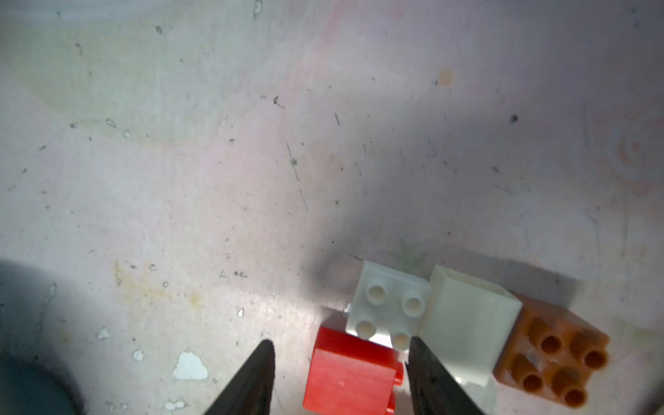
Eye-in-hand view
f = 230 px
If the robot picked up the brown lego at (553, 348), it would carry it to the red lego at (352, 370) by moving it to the left in the frame.
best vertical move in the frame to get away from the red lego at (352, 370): up
